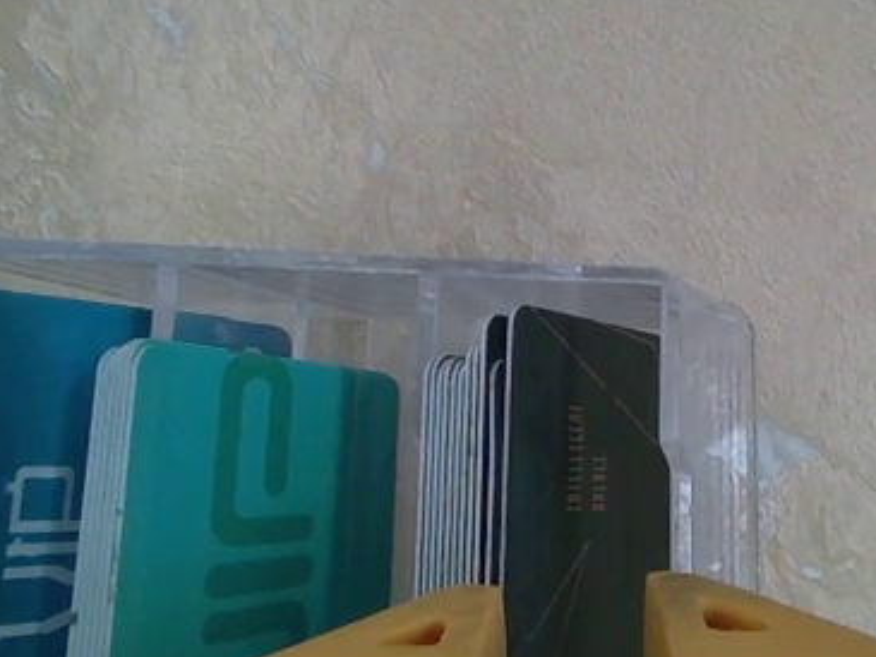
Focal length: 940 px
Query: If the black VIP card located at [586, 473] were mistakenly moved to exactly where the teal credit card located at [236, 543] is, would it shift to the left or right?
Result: Left.
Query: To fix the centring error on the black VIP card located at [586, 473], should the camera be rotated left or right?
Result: Right.
